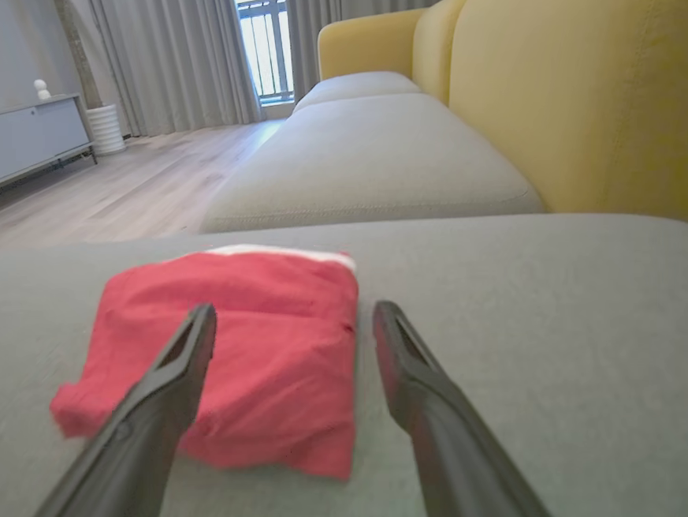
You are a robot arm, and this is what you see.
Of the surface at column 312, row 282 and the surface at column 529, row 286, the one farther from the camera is the surface at column 529, row 286.
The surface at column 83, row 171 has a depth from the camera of 260.1 cm.
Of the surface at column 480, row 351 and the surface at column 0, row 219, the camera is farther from the surface at column 0, row 219.
